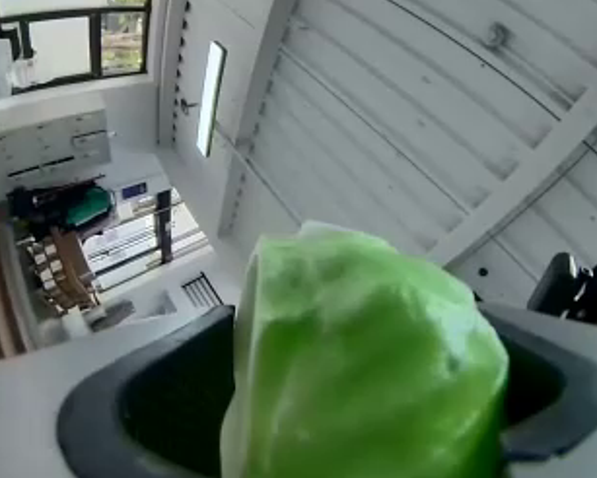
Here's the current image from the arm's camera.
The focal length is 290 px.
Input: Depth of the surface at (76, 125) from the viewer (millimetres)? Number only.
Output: 3058
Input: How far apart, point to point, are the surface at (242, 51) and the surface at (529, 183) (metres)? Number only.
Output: 2.623
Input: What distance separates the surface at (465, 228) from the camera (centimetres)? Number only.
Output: 159.6
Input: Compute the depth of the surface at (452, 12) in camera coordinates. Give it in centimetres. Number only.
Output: 110.1
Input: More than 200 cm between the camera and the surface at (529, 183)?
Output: no
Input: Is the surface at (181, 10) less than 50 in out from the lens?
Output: no
